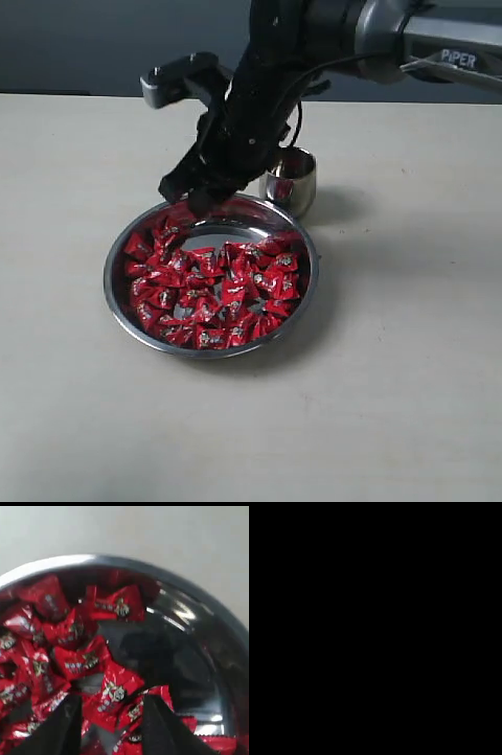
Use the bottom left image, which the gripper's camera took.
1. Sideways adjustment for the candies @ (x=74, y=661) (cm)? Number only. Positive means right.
-2.5
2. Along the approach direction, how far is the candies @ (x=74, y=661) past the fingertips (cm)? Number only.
7.7
